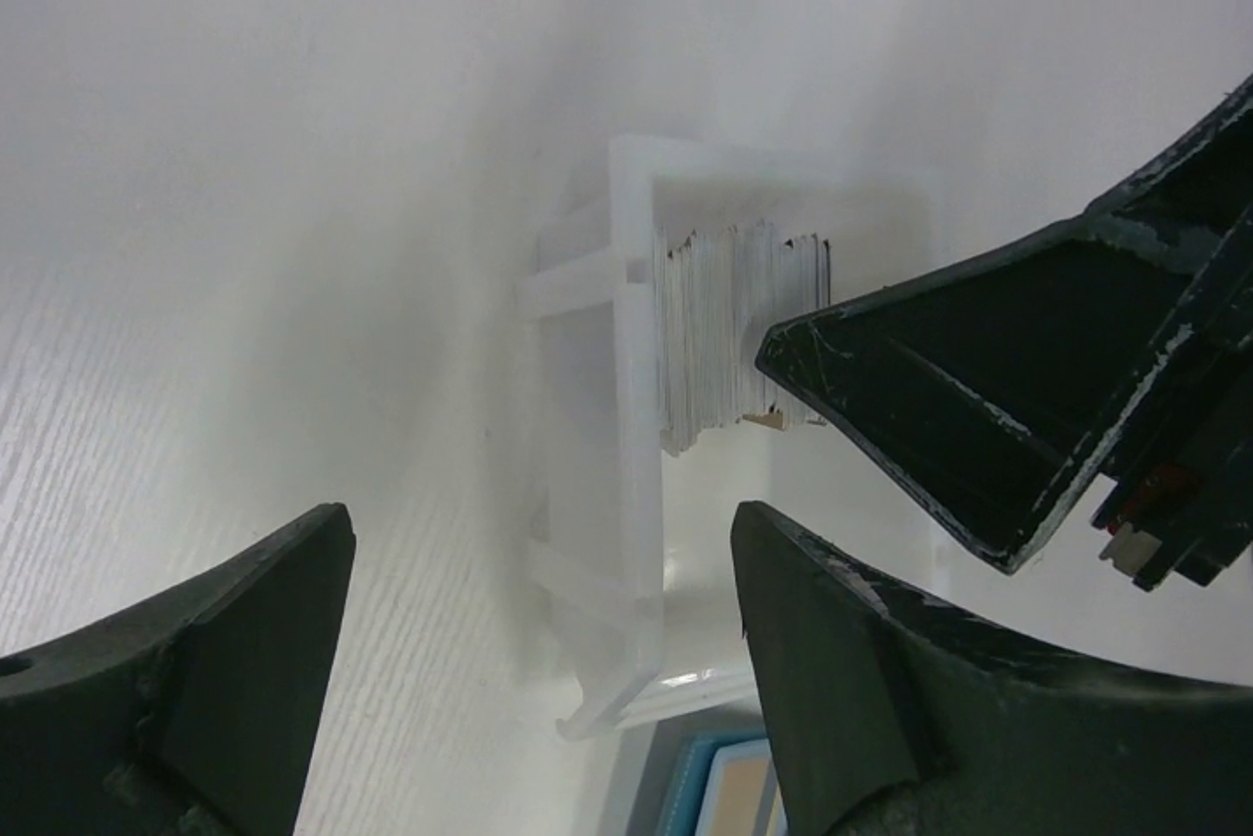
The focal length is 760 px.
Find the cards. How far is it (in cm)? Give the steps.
Location: (716, 334)
Edges: (740, 224), (749, 419)
Size in pixels = sqrt((749 - 740)^2 + (419 - 224)^2) = 195 px
Real size: about 5.4 cm
Depth = focal length * real size / size in pixels = 760 * 5.4 / 195 = 21.0 cm
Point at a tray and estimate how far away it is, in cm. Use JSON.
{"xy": [637, 439], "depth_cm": 19.7}
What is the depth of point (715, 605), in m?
0.303
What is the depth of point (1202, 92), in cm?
42.1
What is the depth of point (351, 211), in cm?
24.1
